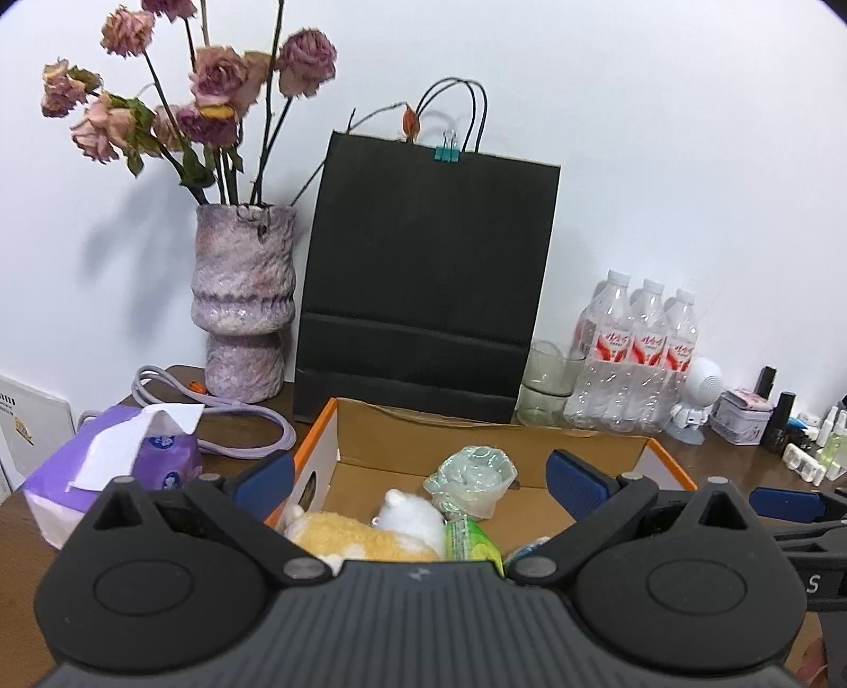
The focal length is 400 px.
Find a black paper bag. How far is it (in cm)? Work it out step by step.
Location: (427, 256)
Endpoints: (305, 273), (536, 308)
Apparent size = √((536 − 305)² + (308 − 273)²) = 234 px
Physical size ≈ 24.4 cm
Distance = focal length × physical size / apparent size = 400 × 24.4 / 234 = 41.7 cm
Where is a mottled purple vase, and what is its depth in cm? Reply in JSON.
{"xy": [242, 285], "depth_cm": 38.9}
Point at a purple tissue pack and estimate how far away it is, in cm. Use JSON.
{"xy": [169, 462], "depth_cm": 23.4}
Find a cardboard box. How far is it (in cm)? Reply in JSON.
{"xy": [363, 450], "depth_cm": 36.5}
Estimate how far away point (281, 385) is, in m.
0.497
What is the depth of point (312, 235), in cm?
38.2
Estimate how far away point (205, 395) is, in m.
0.440
